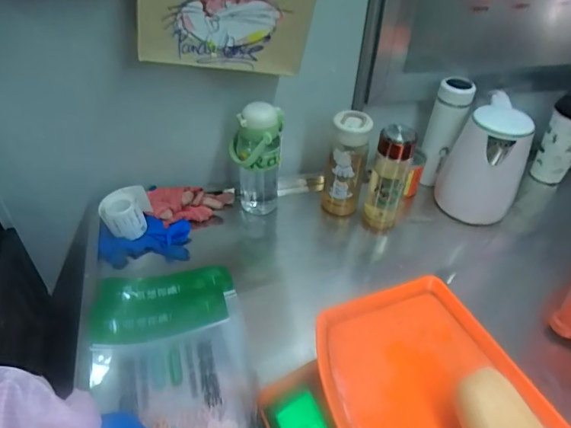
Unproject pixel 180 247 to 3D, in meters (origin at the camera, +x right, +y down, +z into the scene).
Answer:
(-0.191, 0.060, 0.773)

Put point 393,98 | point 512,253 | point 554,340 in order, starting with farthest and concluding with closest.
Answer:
1. point 512,253
2. point 393,98
3. point 554,340

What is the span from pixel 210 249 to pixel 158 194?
158 mm

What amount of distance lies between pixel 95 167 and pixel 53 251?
212 millimetres

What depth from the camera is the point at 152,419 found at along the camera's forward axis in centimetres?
55.1

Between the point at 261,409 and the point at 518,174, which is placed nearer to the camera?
the point at 261,409

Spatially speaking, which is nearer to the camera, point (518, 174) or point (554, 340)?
point (554, 340)

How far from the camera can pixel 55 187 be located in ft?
2.845

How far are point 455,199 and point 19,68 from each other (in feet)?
2.667

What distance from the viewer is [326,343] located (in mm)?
512

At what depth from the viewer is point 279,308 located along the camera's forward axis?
1.133 meters

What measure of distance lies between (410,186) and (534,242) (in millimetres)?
718

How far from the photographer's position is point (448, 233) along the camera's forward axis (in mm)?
896

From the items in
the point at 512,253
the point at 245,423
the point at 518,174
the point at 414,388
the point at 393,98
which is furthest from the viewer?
the point at 512,253

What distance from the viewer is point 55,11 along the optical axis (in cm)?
59.6

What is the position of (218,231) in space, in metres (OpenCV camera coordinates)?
(-0.138, 0.037, 0.873)

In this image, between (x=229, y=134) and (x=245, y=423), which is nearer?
(x=245, y=423)

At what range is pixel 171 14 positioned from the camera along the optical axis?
639 mm

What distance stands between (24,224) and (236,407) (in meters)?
0.592

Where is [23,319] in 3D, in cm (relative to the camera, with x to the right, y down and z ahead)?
(-49.8, 20.0, 81.2)

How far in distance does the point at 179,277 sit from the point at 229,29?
415 millimetres

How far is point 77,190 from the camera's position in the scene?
0.889m

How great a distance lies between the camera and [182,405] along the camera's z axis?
0.564 meters
